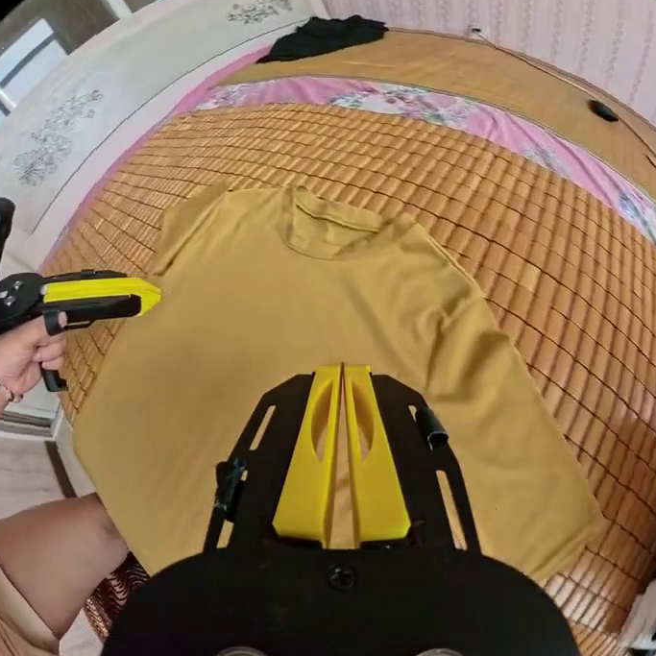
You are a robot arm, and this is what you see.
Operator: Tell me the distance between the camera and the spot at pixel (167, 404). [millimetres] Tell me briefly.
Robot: Approximately 262mm.
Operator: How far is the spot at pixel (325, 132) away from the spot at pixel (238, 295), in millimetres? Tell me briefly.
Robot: That's roughly 316mm.
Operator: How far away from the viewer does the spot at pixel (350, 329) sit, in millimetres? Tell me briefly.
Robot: I'd estimate 247mm.
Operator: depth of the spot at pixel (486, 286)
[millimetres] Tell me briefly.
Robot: Around 230mm.
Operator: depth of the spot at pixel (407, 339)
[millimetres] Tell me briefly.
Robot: Maybe 231mm.
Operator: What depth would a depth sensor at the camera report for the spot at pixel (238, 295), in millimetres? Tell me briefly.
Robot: That's 292mm.
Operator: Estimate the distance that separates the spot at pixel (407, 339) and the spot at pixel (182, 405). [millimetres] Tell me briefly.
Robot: 240mm
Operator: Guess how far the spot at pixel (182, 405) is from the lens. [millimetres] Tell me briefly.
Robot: Depth: 257mm.
